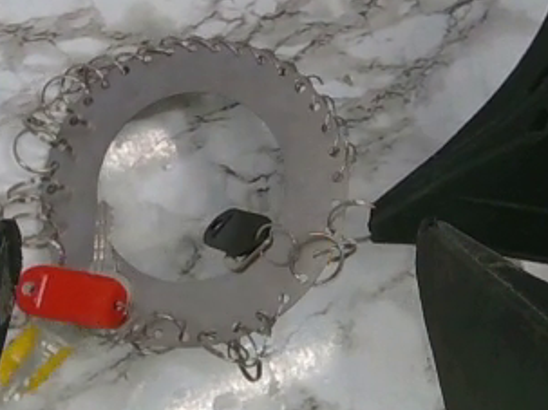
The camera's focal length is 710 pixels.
(1) Told to pick the object farther right in the photo, which should the robot choose: the black key at <237, 235> or the red key at <73, 295>? Answer in JSON.
Solution: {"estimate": "the black key"}
(2) Looking at this photo directly, which side of the picture is the red key at <73, 295> on, left or right? Answer in JSON.
Solution: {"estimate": "left"}
